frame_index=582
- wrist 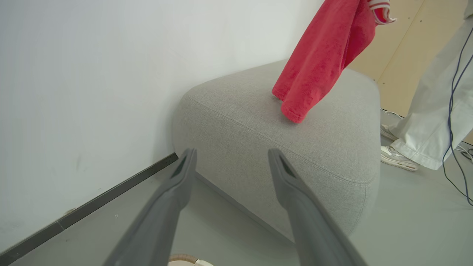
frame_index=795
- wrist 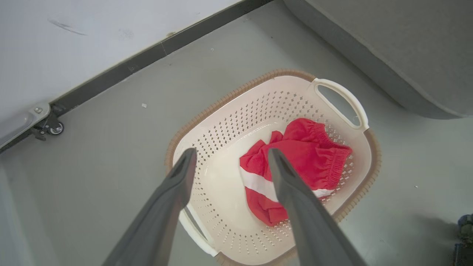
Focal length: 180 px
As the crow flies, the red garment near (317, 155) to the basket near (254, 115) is 6 inches.
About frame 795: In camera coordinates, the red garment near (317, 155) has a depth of 12 inches.
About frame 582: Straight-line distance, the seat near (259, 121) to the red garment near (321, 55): 7 inches.
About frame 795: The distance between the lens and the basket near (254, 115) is 15 inches.
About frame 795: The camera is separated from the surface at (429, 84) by 12 inches.
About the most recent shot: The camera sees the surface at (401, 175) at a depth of 15 inches.
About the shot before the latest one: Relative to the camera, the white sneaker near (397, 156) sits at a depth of 37 inches.
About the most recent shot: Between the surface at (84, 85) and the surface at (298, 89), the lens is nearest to the surface at (298, 89).
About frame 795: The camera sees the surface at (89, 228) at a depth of 14 inches.
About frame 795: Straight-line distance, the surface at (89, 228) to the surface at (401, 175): 27 inches.
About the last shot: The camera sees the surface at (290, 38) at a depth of 21 inches.
